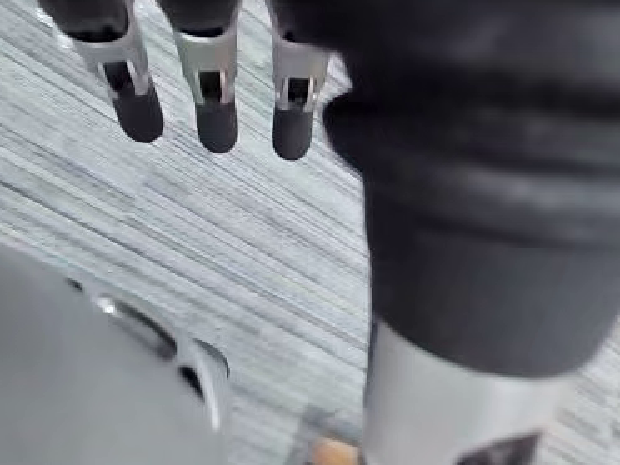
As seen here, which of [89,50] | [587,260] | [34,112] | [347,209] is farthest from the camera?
[347,209]

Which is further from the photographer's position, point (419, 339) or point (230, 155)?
point (230, 155)

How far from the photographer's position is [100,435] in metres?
0.14

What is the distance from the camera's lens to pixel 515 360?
77mm

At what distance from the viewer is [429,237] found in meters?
0.07

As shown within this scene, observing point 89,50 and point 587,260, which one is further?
point 89,50

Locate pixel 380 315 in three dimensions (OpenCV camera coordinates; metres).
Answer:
(0.011, 0.014, 0.082)

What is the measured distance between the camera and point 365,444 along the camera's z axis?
0.10 metres

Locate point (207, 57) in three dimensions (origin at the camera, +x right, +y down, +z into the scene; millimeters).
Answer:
(-31, -52, 150)

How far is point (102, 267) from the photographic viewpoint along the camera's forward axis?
1.805ft

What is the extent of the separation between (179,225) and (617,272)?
1.860 feet

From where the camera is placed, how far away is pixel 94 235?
1.808 feet

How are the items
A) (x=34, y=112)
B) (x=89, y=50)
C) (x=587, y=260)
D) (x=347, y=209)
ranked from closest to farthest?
(x=587, y=260) < (x=89, y=50) < (x=34, y=112) < (x=347, y=209)

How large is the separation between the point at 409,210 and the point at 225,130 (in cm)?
15.1

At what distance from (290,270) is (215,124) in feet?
1.57

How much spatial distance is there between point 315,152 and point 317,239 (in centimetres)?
12.3

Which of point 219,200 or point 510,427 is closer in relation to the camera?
point 510,427

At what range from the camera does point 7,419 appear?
0.382 feet

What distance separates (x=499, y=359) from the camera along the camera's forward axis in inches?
3.01

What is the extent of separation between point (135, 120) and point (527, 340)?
148 mm

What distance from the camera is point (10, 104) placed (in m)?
0.53

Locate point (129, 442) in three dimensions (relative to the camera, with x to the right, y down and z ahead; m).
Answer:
(-0.054, 0.063, 0.146)

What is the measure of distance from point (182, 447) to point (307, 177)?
55.2cm
